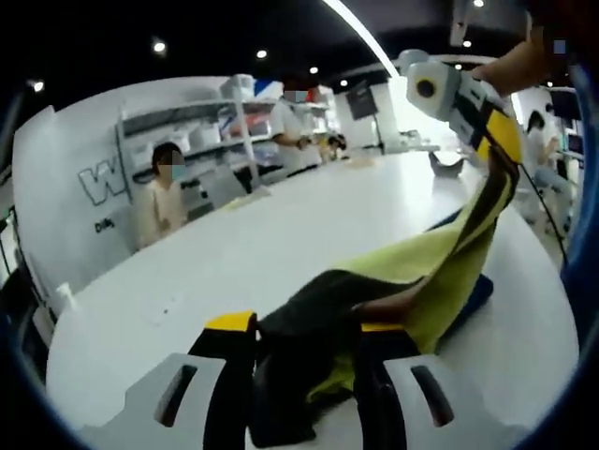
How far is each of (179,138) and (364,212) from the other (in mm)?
2073

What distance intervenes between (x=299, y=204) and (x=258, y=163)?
2750mm

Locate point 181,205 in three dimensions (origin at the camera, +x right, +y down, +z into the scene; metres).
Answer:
(-0.870, -0.149, 1.211)

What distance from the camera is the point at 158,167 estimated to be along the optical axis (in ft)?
3.347

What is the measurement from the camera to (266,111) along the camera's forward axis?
2.912 m

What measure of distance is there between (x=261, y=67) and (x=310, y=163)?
2.844 m

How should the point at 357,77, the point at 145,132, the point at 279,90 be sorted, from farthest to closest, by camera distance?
the point at 357,77 > the point at 279,90 > the point at 145,132

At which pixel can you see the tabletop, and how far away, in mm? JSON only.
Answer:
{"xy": [234, 253], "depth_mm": 441}

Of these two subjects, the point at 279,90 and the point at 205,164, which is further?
the point at 279,90

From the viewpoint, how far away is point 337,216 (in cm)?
51.6

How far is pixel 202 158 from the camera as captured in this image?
242.5 centimetres

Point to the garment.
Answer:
[374,308]

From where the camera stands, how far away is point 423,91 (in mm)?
158

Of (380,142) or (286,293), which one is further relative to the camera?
(380,142)

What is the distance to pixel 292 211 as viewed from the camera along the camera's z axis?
64.7 cm

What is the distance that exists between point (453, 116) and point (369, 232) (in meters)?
0.274

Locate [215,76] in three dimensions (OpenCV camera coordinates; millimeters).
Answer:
(-1437, -2430, 2309)

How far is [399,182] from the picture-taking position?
0.708 metres

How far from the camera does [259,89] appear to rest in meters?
3.094
